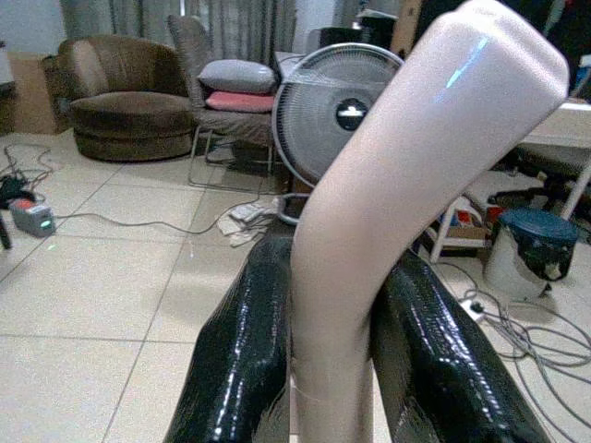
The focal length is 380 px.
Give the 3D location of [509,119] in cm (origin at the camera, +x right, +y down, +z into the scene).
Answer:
(3.6, -1.7, 6.2)

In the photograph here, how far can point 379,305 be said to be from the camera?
7.3 centimetres

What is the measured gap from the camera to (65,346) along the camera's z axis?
97.3 cm

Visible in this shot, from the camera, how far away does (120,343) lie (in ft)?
3.28

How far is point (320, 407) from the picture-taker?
88 millimetres

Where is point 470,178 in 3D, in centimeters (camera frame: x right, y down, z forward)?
(3.1, -0.7, 6.7)

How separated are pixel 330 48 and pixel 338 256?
104.6cm

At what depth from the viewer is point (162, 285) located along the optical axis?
47.53 inches

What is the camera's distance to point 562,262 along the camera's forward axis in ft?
4.06

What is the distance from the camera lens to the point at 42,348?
3.149 ft

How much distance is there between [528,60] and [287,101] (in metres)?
1.01

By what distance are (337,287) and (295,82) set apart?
101.9 cm

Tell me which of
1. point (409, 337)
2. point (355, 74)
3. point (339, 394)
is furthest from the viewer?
point (355, 74)

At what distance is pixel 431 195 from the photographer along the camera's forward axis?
65 millimetres

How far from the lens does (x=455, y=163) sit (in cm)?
6.4

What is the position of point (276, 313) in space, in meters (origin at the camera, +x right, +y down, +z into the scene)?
(-0.003, 0.016, 0.063)

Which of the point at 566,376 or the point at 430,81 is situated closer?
the point at 430,81

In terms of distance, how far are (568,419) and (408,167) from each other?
1.21 meters

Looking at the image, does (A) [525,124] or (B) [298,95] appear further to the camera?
(B) [298,95]

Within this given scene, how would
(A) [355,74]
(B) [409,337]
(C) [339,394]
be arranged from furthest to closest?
(A) [355,74]
(C) [339,394]
(B) [409,337]

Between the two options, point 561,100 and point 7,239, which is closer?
point 561,100

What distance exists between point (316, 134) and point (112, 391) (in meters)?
0.83
